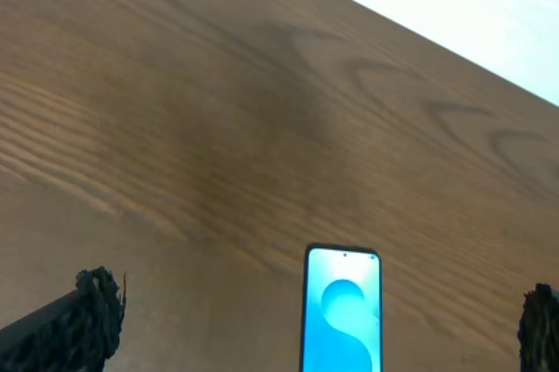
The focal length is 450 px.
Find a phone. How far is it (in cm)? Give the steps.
Pixel: (339, 353)
Endpoints: (302, 323), (381, 323)
Apparent size = 381 - 302 = 79 px
True size ≈ 7.4 cm
Distance = focal length * true size / apparent size = 450 * 7.4 / 79 = 42.2 cm
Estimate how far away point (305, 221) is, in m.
0.432
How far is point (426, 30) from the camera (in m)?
0.577
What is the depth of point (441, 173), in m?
0.511
